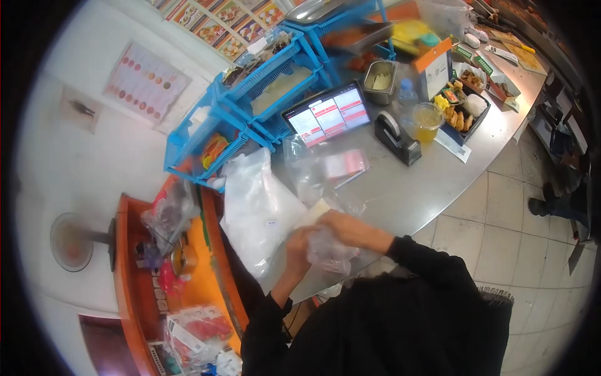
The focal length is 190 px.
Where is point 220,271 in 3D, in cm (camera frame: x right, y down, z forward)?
(-40.6, 34.5, 75.7)

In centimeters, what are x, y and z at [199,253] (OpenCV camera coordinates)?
(-58.3, 30.5, 86.0)

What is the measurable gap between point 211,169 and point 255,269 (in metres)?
0.391

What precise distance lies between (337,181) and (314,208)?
14.9 cm

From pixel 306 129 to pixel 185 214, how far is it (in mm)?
688

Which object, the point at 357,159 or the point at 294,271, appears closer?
the point at 294,271

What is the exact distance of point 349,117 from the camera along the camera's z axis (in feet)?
1.919

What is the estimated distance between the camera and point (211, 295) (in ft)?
2.626

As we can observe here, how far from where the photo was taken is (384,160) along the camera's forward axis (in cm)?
54.2

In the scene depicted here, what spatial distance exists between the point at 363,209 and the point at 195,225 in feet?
2.831

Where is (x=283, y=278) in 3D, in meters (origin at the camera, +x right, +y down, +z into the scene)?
(-0.057, 0.172, 0.374)

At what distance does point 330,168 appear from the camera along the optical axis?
0.588 m

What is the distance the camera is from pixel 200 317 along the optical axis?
1.947 ft

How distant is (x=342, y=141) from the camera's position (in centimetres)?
61.1

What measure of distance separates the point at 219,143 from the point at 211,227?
0.438 metres

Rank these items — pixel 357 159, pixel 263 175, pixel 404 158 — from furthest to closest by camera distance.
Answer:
pixel 263 175 → pixel 357 159 → pixel 404 158

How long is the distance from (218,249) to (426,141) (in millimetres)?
963

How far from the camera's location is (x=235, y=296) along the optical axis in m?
0.734

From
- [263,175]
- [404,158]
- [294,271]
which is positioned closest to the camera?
[294,271]

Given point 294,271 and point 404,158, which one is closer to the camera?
point 294,271

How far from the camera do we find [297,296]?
49.3cm

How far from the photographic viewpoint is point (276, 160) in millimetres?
718
